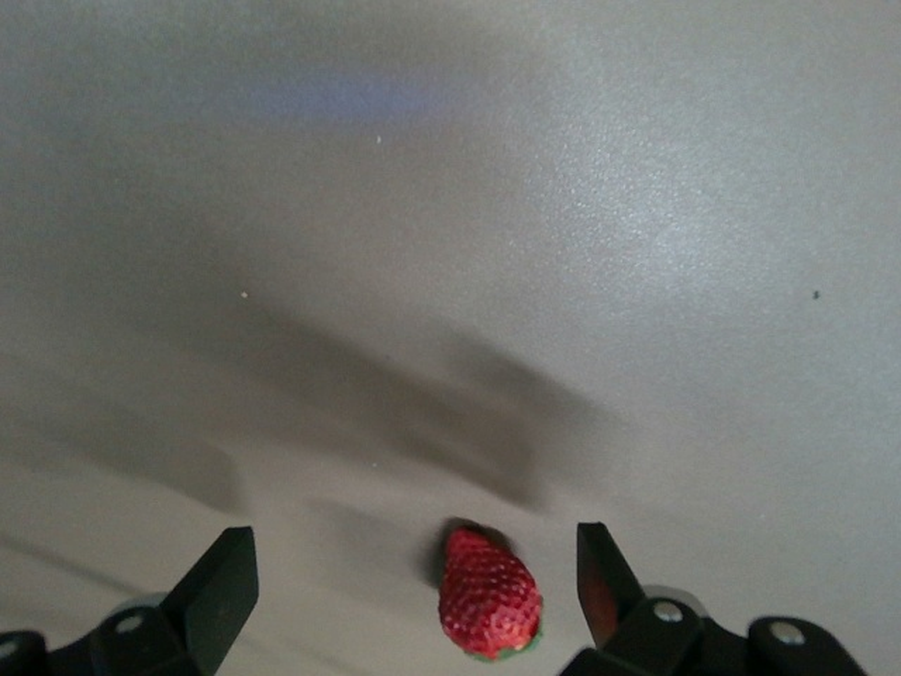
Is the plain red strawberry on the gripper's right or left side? right
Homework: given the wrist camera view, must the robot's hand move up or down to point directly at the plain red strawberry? down
